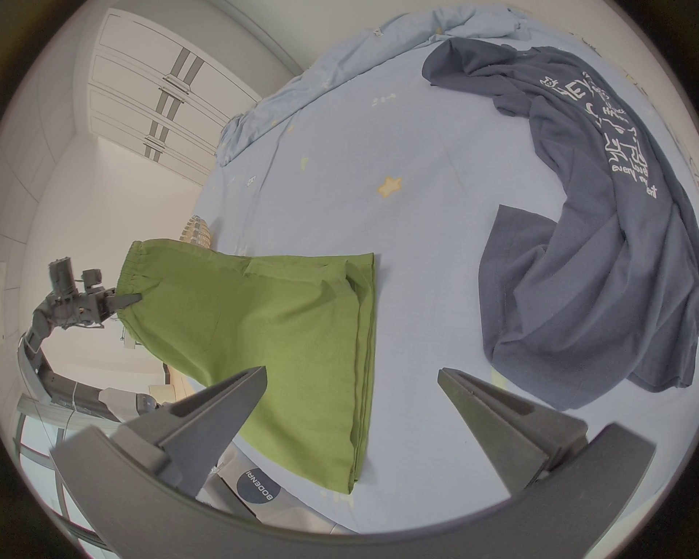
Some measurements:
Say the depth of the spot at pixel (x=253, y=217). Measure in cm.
39 cm

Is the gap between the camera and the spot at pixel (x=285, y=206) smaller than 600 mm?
yes

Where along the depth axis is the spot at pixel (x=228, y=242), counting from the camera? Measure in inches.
17 in

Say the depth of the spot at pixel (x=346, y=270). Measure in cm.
19 cm

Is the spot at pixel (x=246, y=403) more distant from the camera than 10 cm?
no

